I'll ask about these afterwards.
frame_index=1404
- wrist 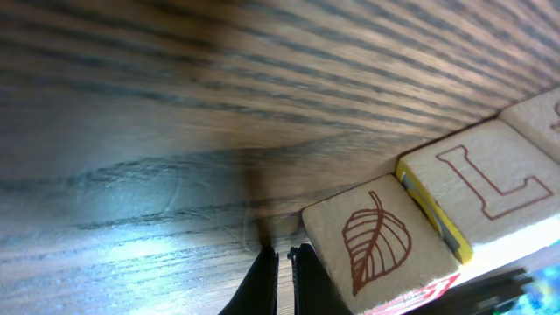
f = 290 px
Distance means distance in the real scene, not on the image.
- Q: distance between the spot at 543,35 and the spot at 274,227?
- Estimated: 3.1 inches.
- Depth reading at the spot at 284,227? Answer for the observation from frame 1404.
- It's about 3.4 inches away.
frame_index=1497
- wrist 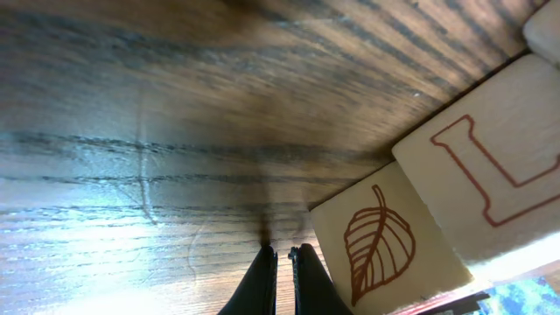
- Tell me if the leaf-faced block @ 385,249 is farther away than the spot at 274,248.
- no
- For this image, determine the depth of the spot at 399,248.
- 2.5 inches, roughly.
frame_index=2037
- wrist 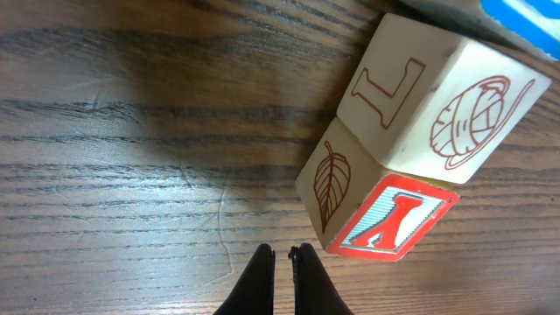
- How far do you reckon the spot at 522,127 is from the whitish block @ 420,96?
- Close to 3.4 inches.
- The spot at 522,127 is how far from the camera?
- 4.5 inches.
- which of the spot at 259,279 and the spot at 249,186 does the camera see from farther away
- The spot at 249,186 is further.
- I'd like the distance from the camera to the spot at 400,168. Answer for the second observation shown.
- Roughly 2.7 inches.
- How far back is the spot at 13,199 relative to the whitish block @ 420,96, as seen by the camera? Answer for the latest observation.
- Estimated 0.9 inches.
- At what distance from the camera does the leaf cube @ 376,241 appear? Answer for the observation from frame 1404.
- Roughly 2.8 inches from the viewpoint.
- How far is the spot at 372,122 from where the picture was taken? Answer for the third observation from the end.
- 2.5 inches or so.
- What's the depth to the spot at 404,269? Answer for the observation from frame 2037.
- Close to 6.2 inches.
